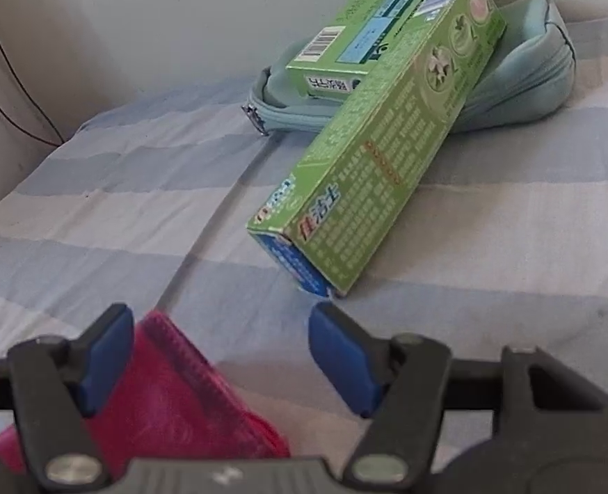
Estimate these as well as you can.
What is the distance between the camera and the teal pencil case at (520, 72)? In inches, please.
~9.2 in
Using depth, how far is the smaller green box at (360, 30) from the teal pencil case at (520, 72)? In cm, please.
~10.8 cm
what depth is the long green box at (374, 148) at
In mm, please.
~216 mm
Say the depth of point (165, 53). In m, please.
~0.502 m
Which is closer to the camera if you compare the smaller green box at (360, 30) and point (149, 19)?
The smaller green box at (360, 30)
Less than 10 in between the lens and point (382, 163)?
Yes
